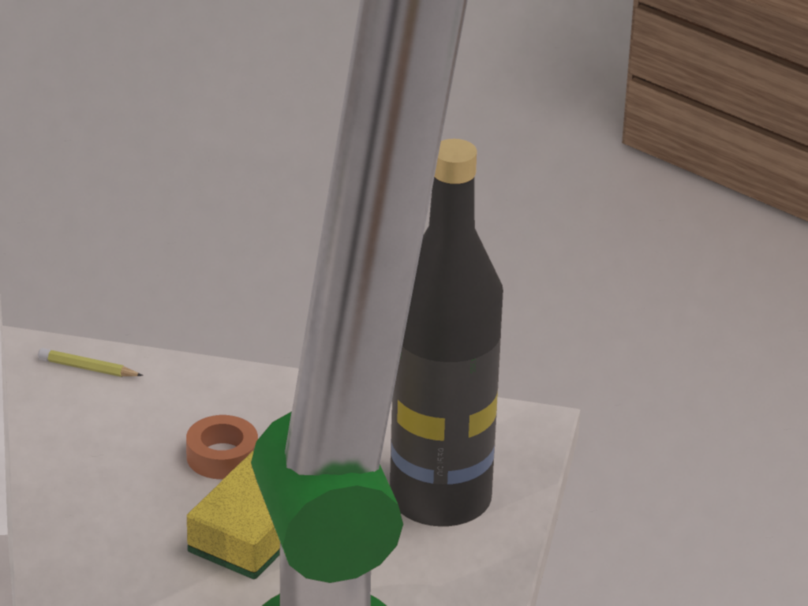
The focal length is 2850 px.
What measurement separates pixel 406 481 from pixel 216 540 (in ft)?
0.482

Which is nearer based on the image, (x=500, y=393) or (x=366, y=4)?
(x=366, y=4)

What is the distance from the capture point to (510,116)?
3775 millimetres

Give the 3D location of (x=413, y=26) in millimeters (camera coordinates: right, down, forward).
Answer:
(6, -159, 1636)

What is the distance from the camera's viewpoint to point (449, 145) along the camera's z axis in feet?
6.349

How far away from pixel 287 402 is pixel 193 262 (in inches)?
51.59

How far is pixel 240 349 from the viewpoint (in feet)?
10.964

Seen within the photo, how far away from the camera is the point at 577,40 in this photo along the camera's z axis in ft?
12.927

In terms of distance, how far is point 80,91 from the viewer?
3.799 metres

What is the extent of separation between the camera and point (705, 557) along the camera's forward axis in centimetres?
305.9

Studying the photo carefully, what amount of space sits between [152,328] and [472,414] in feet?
4.574

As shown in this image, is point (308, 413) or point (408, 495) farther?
point (408, 495)

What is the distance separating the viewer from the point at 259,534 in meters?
2.009

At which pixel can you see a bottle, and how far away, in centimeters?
[448,360], 198.7 centimeters

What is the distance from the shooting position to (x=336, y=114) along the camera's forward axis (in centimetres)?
376.9

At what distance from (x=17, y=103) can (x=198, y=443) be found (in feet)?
5.685

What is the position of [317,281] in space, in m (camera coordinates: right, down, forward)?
(-0.053, -0.013, 1.757)

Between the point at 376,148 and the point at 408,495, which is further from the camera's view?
the point at 408,495
